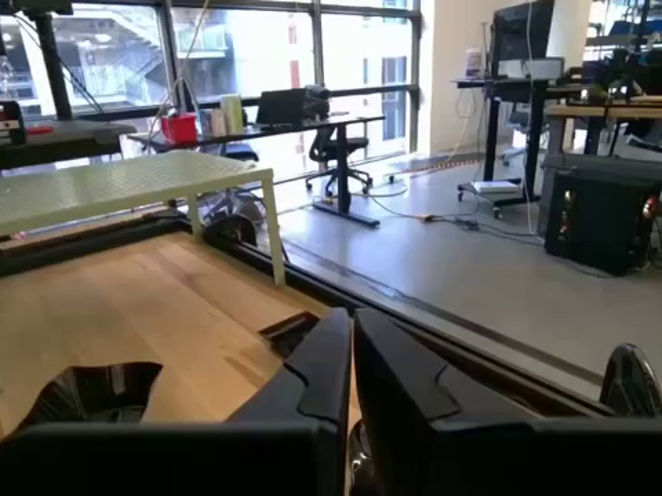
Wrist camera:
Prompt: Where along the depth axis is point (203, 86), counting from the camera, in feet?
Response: 12.1 feet.

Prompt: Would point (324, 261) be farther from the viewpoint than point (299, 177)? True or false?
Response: False.

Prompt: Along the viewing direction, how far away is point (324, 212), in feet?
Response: 12.5 feet.

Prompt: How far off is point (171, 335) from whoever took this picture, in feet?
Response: 1.5 feet.

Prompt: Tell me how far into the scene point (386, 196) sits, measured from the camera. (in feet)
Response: 13.7 feet.

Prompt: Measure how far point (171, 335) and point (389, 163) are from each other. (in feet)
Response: 14.5 feet.

